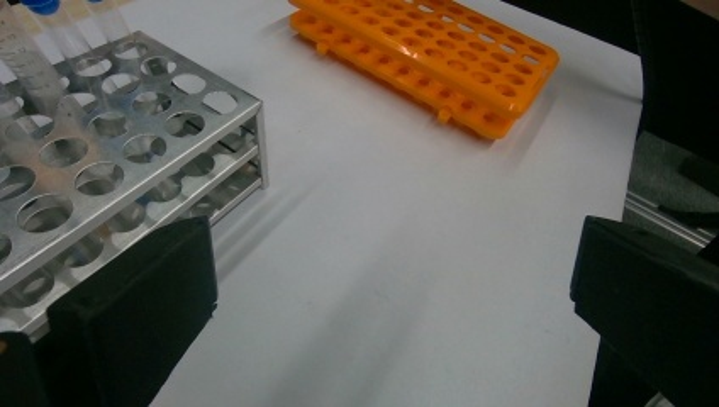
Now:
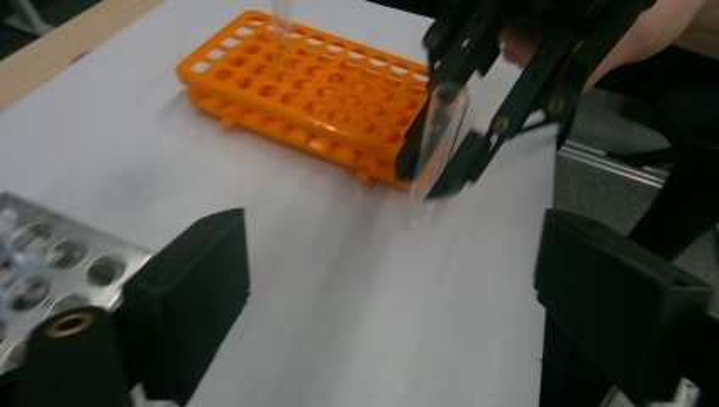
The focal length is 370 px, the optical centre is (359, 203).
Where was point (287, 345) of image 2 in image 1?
[351, 240]
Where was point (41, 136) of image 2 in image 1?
[154, 27]
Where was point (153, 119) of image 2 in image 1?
[253, 34]
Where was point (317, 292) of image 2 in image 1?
[386, 204]
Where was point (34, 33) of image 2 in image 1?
out of view
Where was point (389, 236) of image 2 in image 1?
[460, 175]
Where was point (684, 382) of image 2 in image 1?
out of view
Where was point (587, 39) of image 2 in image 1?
moved
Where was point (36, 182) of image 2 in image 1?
hidden
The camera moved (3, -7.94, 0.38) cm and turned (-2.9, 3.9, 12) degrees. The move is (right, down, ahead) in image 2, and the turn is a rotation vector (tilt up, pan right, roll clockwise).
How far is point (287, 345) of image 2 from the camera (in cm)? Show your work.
Match in image 1: (351, 240)
Lens distortion: small
Without the rotation = (351, 240) rotated by (2.9, -3.9, -12) degrees = (332, 225)
Parallax in y = 225 − 345 = -120 px
Pixels from centre = 225 − 203 = 22 px
Depth = (focal length × move down − pixels from centre × move ahead) ÷ parallax = (370 × (-7.94) − 22 × 0.38) ÷ (-120) = (-2937.8 − 8.36) ÷ (-120) = -2946.16 ÷ (-120) = 24.6 cm
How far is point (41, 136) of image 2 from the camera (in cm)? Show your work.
Match in image 1: (154, 27)
Lens distortion: small
Without the rotation = (154, 27) rotated by (2.9, -3.9, -12) degrees = (77, 48)
Parallax in y = 48 − 136 = -88 px
Pixels from centre = 48 − 203 = -155 px
Depth = (focal length × move down − pixels from centre × move ahead) ÷ parallax = (370 × (-7.94) − (-155) × 0.38) ÷ (-88) = (-2937.8 − (-58.9)) ÷ (-88) = -2878.9 ÷ (-88) = 32.7 cm
